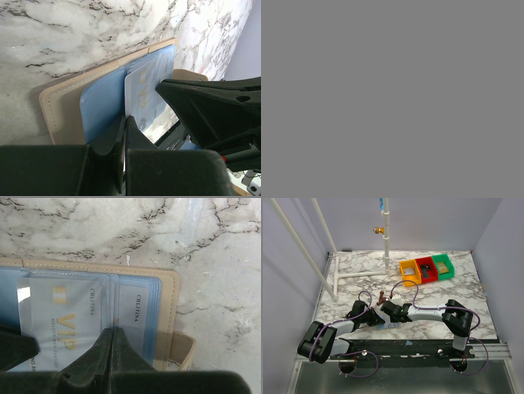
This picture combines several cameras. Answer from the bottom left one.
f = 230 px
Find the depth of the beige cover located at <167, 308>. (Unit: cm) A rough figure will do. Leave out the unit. 15
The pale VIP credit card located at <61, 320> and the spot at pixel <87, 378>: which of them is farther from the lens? pale VIP credit card located at <61, 320>
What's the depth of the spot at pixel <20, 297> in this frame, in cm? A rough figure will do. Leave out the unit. 15
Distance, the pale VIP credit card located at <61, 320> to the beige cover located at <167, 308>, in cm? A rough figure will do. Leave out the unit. 7
